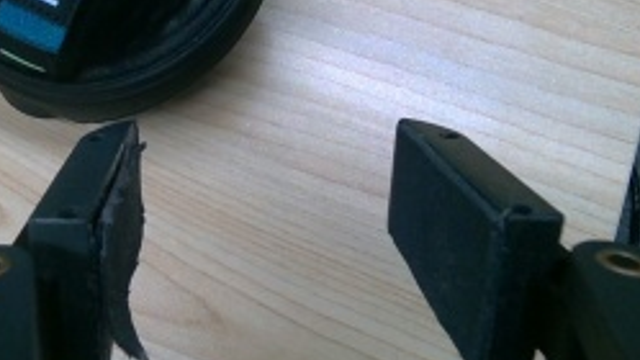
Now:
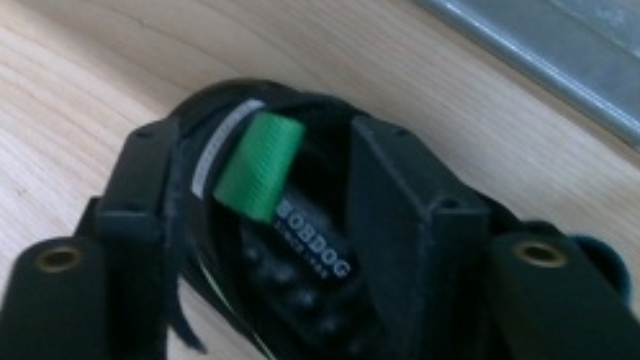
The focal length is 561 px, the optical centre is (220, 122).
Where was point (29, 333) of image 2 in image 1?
on the gripper
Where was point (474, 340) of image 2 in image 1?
on the gripper
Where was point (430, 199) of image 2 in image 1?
on the gripper
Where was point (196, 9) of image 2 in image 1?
out of view
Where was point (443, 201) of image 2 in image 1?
on the gripper
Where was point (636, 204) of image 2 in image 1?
out of view
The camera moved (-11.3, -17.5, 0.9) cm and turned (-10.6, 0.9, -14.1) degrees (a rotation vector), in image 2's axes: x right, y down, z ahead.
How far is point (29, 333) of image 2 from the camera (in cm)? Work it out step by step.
In image 1: it moves with the camera, so can't triangulate
Estimated depth: about 5.6 cm
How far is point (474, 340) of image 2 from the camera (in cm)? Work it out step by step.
In image 1: it moves with the camera, so can't triangulate
Estimated depth: about 7.2 cm
